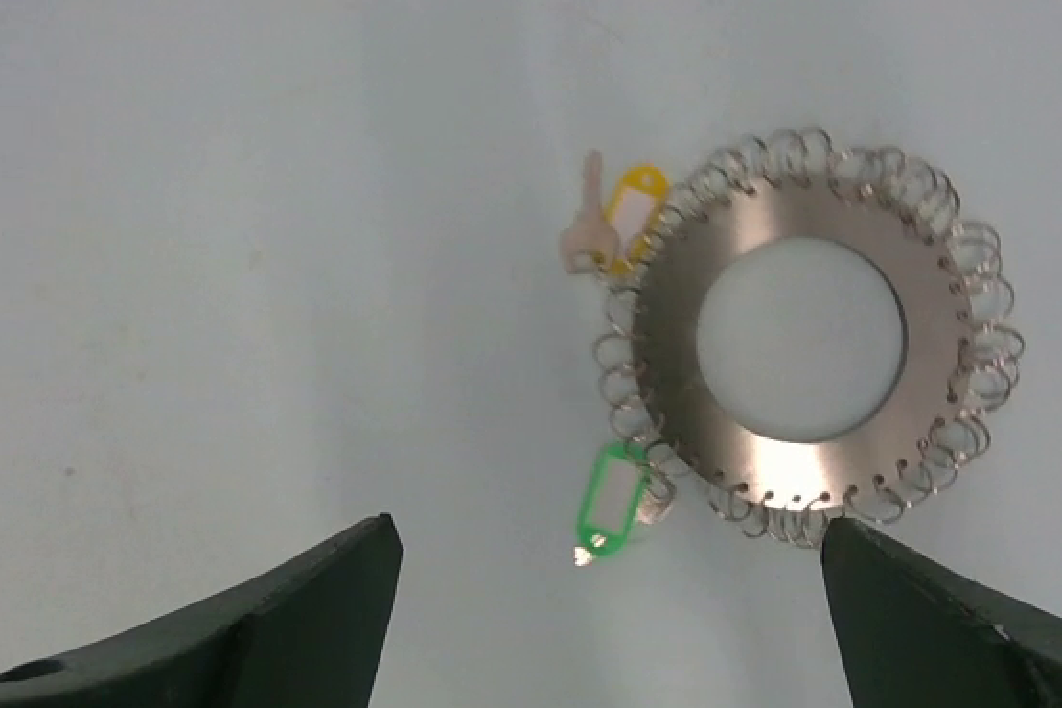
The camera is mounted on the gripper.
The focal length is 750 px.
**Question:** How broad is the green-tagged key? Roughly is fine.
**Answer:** Around 1 inch.

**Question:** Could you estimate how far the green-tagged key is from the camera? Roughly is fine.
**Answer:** Around 12 inches.

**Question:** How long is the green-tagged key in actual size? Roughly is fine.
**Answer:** Around 2 inches.

